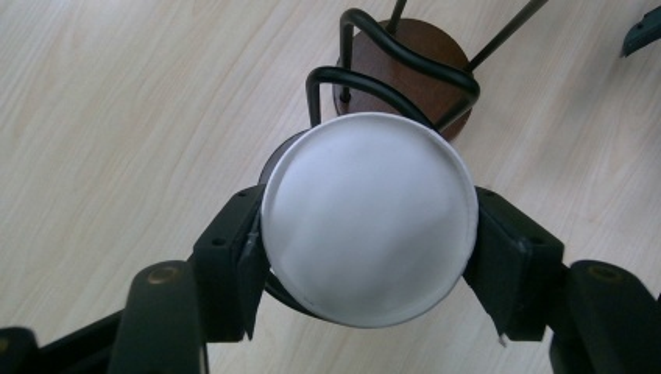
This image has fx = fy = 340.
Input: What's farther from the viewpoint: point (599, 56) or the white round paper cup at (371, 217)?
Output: Point (599, 56).
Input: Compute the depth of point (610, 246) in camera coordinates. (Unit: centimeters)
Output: 25.7 cm.
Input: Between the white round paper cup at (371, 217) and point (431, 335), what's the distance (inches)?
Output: 8.0 in.
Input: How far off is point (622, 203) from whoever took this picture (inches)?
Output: 10.2 in.
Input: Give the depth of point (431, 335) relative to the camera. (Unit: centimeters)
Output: 24.9 cm.
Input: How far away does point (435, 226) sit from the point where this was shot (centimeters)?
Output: 8.5 cm.
